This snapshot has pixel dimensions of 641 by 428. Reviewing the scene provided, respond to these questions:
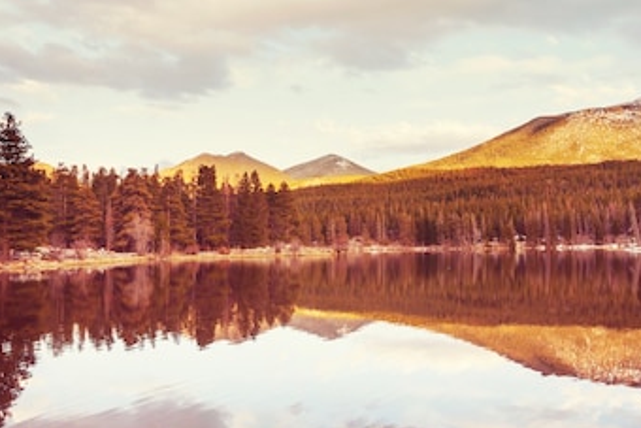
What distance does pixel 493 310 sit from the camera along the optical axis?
41.0 meters

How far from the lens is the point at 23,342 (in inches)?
1176

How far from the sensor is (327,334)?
32.6 m

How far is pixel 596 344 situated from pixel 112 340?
22.3 meters

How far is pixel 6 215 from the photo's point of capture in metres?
78.9

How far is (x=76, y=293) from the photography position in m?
52.5

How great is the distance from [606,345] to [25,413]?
21.7 m

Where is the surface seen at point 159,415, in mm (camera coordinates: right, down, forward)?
(-4318, 5541, 17895)

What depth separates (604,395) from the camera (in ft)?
59.5

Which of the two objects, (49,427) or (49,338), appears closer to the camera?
(49,427)

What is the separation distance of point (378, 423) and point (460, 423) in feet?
7.12

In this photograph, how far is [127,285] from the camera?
6036 centimetres

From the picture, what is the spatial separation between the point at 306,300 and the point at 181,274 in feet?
108

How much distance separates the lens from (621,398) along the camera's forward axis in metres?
17.7

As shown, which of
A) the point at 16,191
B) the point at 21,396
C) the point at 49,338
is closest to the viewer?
the point at 21,396

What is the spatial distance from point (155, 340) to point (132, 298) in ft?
63.5

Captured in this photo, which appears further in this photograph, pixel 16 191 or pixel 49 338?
pixel 16 191

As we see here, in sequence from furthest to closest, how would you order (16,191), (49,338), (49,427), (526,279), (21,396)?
1. (16,191)
2. (526,279)
3. (49,338)
4. (21,396)
5. (49,427)

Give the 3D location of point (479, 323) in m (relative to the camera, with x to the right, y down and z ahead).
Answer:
(9.31, 6.35, 35.39)

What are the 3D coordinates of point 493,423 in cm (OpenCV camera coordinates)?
(450, 543, 1581)

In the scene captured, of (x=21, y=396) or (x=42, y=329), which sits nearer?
(x=21, y=396)

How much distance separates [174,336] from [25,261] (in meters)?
58.9

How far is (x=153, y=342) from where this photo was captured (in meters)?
30.4
